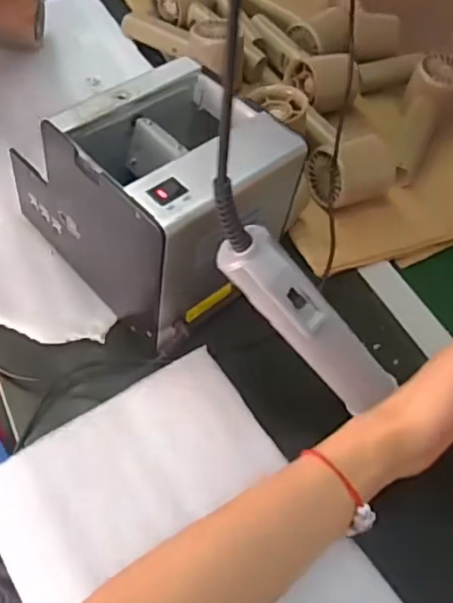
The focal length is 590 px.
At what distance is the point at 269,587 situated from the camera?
0.319 meters

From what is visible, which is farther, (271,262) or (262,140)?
(262,140)

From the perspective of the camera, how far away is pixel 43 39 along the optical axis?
62.8 centimetres

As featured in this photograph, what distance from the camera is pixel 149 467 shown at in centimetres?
39.3

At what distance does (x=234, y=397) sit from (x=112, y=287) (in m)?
0.128

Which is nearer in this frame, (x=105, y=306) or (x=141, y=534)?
(x=141, y=534)

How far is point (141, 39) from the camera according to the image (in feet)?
2.120

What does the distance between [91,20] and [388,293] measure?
45.3 cm

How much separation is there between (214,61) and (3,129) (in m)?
0.219

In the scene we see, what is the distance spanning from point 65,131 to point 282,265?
167 mm

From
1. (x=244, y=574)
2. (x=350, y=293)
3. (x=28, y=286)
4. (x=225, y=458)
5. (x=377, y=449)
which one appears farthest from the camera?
(x=350, y=293)

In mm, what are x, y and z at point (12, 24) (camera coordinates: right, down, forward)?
(-210, -273, 557)

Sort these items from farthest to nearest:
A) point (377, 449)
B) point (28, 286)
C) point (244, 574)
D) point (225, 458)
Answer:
point (28, 286)
point (225, 458)
point (377, 449)
point (244, 574)

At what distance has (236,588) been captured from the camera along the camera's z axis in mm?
310

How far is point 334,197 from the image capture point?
0.514 m

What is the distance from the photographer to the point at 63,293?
46.3cm

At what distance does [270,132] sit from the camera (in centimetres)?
38.6

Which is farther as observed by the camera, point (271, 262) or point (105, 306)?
point (105, 306)

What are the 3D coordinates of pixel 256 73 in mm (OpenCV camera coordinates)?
(31, -243, 630)

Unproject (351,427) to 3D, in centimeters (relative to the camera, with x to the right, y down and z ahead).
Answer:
(7.2, 7.3, 35.9)

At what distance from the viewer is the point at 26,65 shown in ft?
2.000

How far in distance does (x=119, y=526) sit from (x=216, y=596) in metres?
0.090

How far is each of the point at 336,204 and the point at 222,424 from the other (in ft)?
0.714
